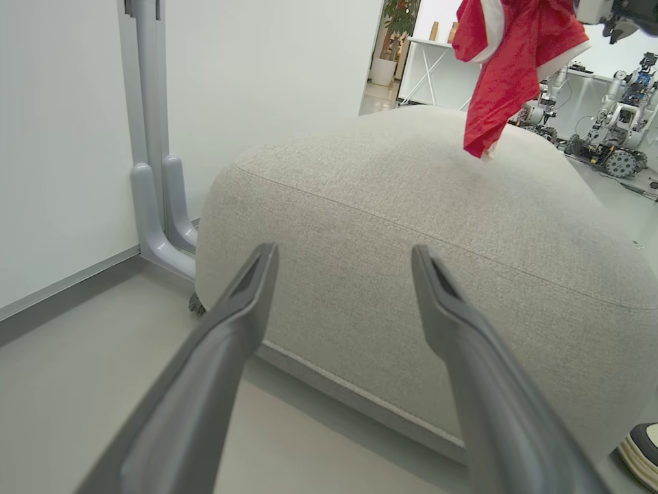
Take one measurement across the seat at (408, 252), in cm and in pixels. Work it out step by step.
True span ≈ 53.0 cm
Opposite edges: (233, 162), (657, 382)
Span in pixels = √((657 − 233)² + (382 − 162)²) = 478 px
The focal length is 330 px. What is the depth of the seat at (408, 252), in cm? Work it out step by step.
Depth = focal length × true span / span in pixels = 330 × 53.0 / 478 = 36.6 cm
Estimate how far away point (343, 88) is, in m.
1.186
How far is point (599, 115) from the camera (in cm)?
282.5
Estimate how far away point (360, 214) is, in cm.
37.1
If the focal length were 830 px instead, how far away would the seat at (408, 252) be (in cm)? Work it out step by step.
Depth = focal length × true span / span in pixels = 830 × 53.0 / 478 = 92.0 cm
